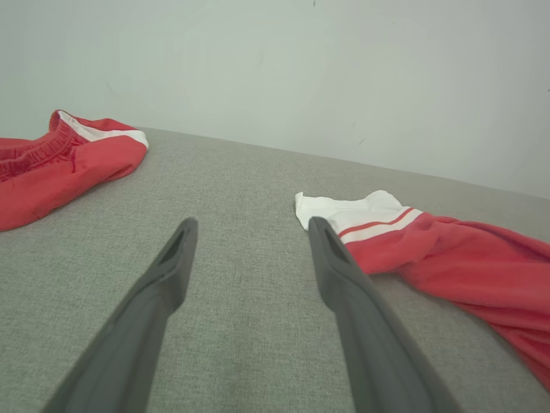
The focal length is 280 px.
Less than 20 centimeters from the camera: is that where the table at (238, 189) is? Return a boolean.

false

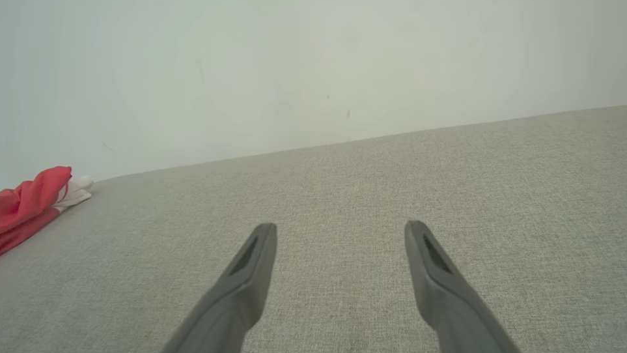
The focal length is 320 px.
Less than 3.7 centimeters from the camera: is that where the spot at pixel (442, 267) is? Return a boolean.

false

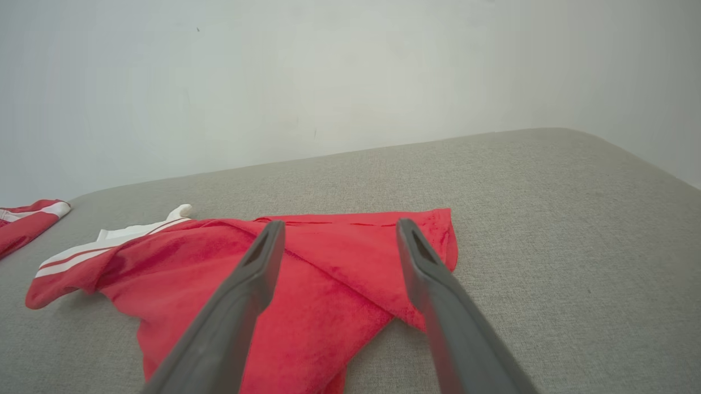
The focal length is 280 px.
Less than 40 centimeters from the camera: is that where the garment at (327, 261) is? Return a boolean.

true

